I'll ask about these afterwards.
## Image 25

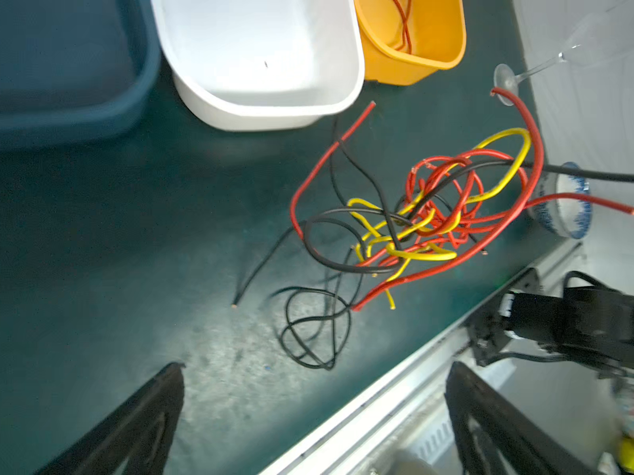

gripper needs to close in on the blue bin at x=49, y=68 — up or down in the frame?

up

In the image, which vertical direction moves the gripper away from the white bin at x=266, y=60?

down

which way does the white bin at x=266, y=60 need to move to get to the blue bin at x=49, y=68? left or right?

left

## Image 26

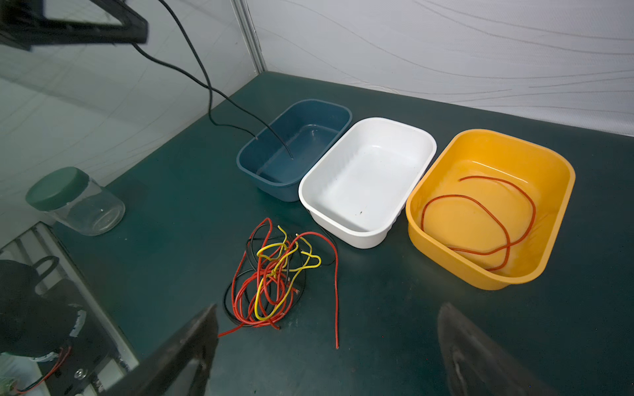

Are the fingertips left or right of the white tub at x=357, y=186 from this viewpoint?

left

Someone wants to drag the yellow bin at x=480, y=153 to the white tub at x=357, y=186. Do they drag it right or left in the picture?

left

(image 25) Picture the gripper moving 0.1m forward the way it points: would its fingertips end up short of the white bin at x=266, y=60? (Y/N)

Y

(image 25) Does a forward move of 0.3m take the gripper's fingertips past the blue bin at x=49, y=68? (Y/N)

Y

